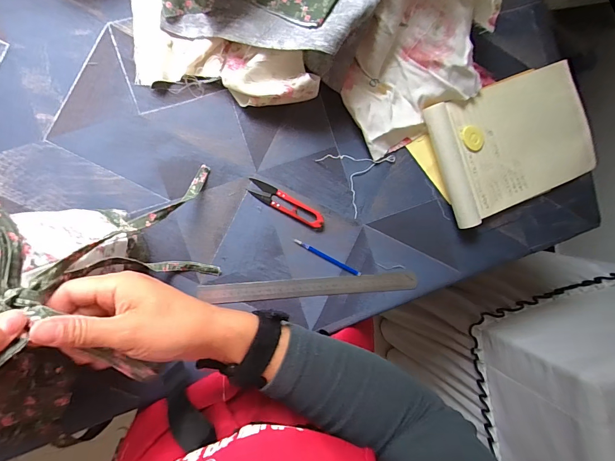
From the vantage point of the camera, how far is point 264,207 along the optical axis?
0.499 metres

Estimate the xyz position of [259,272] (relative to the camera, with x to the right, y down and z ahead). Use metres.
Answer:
(-0.069, 0.061, 0.501)

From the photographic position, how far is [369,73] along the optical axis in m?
0.494

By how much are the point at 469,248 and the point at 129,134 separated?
526 mm

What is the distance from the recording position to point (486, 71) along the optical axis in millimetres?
536

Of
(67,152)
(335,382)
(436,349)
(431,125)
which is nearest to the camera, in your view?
(335,382)

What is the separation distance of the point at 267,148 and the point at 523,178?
40.2 cm

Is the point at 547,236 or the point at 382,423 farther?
the point at 547,236

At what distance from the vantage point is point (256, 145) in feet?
1.631

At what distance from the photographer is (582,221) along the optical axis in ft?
1.917

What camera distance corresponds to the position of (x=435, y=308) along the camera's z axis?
0.988 meters

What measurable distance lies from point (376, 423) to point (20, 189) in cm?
50.7

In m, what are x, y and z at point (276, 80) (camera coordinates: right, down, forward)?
(-0.041, -0.197, 0.456)

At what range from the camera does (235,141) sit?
49.3 centimetres

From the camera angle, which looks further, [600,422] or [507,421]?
[507,421]

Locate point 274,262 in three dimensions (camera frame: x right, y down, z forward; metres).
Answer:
(-0.047, 0.046, 0.505)

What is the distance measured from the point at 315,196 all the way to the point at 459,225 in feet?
0.737

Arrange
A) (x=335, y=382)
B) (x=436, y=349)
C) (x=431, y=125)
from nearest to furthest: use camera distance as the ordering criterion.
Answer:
(x=335, y=382) → (x=431, y=125) → (x=436, y=349)

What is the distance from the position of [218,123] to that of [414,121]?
285mm

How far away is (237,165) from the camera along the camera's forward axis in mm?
495

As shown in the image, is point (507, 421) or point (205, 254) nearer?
point (205, 254)

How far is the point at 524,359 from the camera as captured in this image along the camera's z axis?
2.294ft

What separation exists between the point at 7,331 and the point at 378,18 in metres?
0.500
